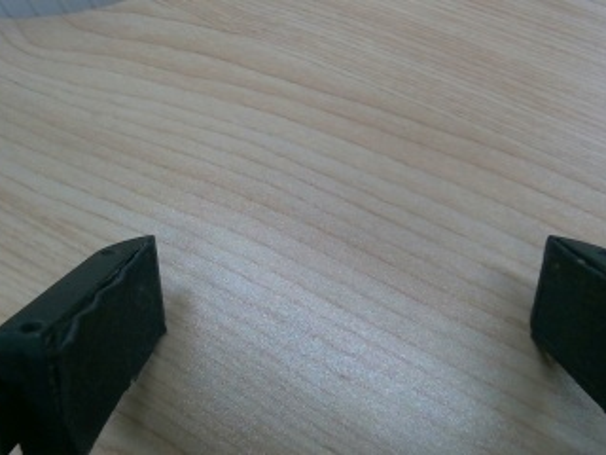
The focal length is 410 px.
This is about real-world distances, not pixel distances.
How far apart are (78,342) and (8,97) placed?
11.4cm

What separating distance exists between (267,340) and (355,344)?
2.0 cm

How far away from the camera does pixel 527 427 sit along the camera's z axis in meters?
0.086

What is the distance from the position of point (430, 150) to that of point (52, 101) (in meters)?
0.119

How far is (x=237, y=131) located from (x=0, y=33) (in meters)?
0.099

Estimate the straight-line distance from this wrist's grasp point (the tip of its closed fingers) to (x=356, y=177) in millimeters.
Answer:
21

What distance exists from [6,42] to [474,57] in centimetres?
16.2

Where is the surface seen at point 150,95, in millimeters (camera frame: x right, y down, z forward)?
(-49, -42, 132)

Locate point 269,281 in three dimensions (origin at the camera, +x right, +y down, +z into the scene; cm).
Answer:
(-0.8, 1.3, 10.2)

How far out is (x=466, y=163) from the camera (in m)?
0.117

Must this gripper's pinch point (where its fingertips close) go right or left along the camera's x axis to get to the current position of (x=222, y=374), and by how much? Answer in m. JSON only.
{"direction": "left", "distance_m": 0.029}

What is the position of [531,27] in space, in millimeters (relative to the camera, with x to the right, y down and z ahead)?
(81, -71, 143)

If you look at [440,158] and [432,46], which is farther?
[432,46]

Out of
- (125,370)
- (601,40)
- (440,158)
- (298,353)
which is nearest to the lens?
(125,370)

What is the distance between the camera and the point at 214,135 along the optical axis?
0.124m

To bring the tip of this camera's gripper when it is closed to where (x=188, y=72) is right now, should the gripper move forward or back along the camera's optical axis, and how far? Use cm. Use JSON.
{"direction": "forward", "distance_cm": 2.4}

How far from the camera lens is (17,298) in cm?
10.1

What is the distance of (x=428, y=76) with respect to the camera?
13.3 cm

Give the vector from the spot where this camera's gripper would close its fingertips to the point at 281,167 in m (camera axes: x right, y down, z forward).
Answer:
(-0.017, -0.023, 0.006)

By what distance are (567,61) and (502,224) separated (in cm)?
7.1

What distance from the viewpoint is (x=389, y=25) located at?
0.145 meters

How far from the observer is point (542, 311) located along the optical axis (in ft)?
0.267

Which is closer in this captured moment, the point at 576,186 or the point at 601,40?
the point at 576,186

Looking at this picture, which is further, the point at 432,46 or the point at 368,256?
the point at 432,46

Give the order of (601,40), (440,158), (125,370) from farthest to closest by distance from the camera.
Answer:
(601,40) > (440,158) > (125,370)

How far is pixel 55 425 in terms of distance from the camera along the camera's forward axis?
2.13 inches

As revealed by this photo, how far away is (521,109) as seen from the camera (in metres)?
0.126
